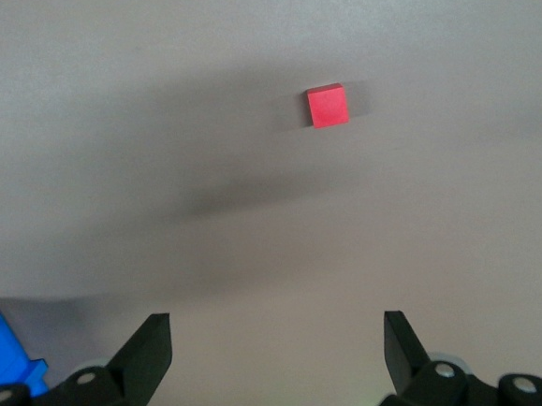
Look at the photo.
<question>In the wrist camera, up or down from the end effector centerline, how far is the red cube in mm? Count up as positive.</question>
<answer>119</answer>
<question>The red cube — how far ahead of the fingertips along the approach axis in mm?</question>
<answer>207</answer>
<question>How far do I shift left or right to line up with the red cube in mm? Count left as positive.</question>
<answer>-39</answer>
